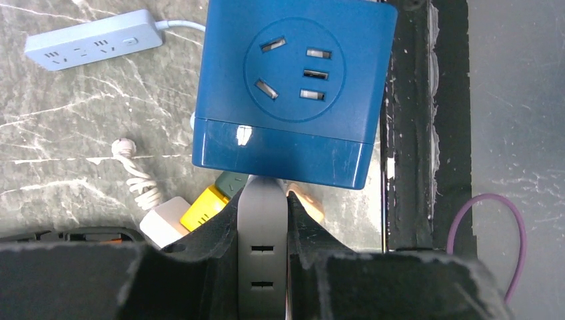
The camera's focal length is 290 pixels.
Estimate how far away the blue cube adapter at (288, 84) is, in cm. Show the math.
True size ≈ 5.7 cm
Opposite edges: (201, 72), (381, 98)
Size in pixels = √((381 − 201)² + (98 − 72)²) = 182 px
Depth = focal length × true size ÷ size in pixels = 290 × 5.7 ÷ 182 = 9.1 cm
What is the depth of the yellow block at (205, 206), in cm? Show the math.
True size ≈ 6.2 cm
Opposite edges: (185, 227), (220, 192)
Size in pixels = √((220 − 185)² + (227 − 192)²) = 49 px
Depth = focal length × true size ÷ size in pixels = 290 × 6.2 ÷ 49 = 36.7 cm
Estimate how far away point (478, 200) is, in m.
0.404
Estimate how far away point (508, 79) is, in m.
0.398
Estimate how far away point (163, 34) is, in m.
0.414
